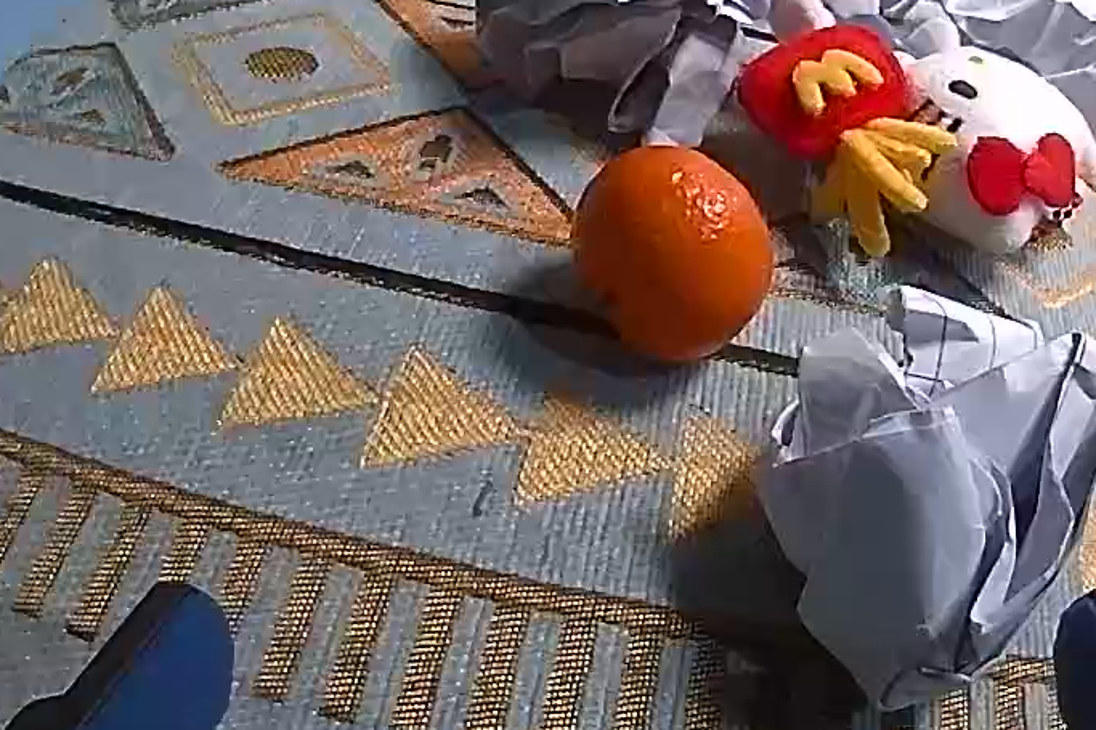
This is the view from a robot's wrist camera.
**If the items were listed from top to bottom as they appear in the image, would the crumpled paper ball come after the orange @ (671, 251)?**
yes

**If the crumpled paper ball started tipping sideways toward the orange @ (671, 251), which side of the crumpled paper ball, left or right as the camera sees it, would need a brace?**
left

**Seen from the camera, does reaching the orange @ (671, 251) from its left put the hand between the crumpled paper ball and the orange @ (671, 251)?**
no

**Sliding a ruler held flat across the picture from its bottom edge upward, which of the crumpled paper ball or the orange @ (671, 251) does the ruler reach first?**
the crumpled paper ball

